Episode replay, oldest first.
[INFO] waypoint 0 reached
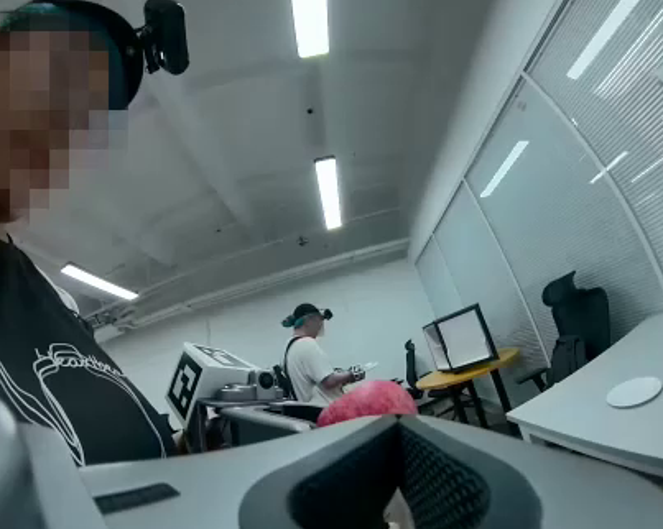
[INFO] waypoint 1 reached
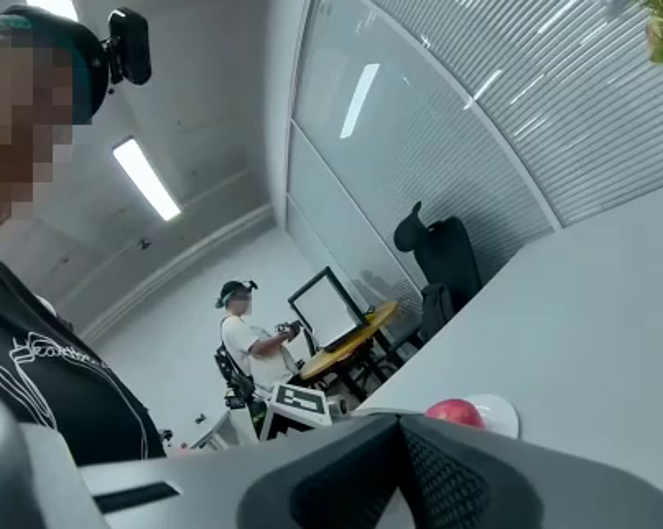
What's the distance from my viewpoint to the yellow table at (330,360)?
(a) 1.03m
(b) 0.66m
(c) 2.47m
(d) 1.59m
(d) 1.59m
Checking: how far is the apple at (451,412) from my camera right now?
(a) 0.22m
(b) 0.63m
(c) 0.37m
(a) 0.22m
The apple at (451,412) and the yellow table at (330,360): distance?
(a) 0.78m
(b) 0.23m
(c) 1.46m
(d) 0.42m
(c) 1.46m
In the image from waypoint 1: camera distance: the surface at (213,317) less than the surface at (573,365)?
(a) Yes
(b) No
(b) No
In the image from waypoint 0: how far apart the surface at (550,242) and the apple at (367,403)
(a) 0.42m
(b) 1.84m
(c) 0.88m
(b) 1.84m
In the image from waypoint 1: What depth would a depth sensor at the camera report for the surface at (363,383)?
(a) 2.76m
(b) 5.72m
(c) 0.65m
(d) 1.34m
(a) 2.76m
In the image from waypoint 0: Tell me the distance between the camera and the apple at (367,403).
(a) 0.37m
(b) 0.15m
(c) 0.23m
(b) 0.15m
